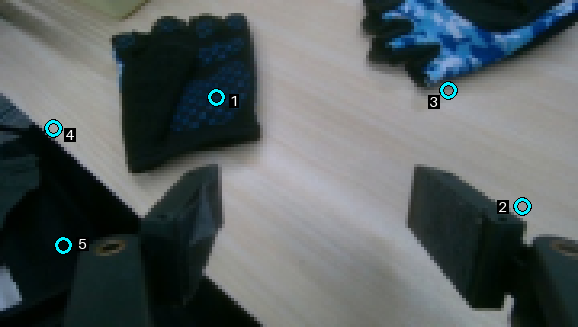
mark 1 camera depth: 16.6 cm
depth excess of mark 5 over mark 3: 8.5 cm
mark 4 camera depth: 17.9 cm
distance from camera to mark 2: 13.2 cm
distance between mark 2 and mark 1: 16.0 cm
